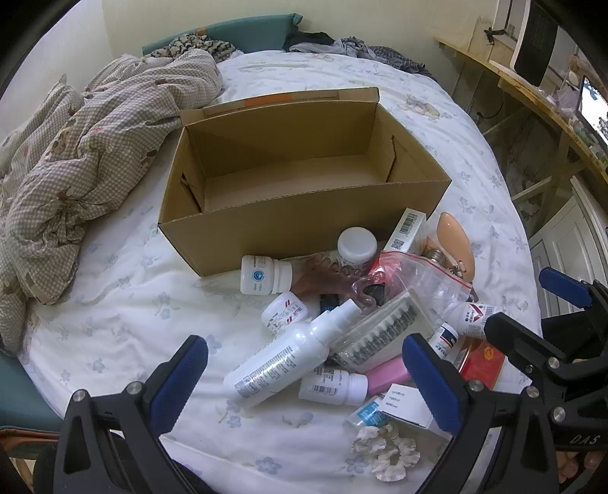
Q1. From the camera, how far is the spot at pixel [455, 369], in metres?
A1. Estimated at 0.073 metres.

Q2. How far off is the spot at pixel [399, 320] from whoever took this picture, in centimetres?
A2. It's about 17.7 centimetres away.

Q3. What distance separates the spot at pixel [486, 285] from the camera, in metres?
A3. 0.244 metres or so.

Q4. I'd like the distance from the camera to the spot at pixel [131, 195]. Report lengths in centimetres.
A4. About 32.4 centimetres.

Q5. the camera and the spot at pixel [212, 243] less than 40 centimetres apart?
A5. yes

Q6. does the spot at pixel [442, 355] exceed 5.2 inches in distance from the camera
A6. yes

